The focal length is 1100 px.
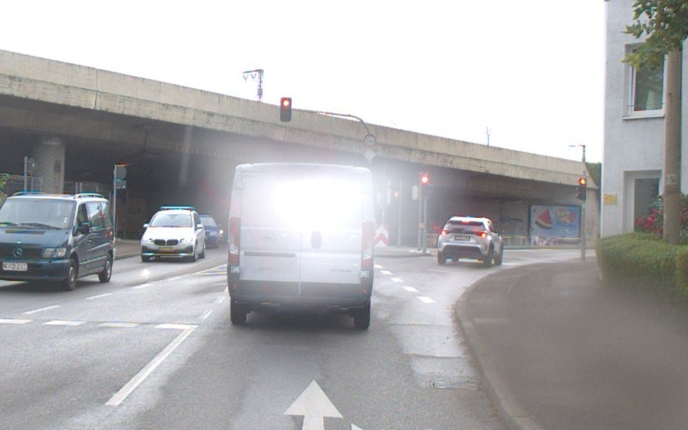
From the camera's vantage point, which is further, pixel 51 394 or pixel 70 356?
pixel 70 356

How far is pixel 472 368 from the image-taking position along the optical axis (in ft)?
40.6

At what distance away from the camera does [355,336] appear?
1502cm

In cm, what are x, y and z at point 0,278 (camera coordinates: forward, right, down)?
(2128, -678, 120)

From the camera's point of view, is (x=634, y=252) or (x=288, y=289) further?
(x=634, y=252)

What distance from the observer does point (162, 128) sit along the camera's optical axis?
54.1 meters

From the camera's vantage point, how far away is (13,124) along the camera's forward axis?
47992mm

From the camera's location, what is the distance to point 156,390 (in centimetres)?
1000

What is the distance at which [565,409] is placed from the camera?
362 inches

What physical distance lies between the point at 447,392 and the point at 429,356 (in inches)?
101

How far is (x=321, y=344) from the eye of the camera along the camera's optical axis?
1404 cm

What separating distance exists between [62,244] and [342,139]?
41173 mm

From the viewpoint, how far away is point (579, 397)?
9725 mm

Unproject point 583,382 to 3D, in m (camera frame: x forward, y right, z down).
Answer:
(10.49, 2.19, 1.48)

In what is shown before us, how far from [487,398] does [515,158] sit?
6699 centimetres

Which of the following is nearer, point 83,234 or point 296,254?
point 296,254

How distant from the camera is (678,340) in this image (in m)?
14.0

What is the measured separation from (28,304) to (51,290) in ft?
9.93

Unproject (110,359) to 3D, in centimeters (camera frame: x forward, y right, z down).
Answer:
(1178, -253, 150)

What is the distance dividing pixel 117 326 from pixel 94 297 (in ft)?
15.8

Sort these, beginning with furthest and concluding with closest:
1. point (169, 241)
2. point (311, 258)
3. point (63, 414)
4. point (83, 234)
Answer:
point (169, 241)
point (83, 234)
point (311, 258)
point (63, 414)

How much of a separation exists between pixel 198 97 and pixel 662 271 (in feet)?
132

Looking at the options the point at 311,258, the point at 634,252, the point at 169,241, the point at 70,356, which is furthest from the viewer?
the point at 169,241
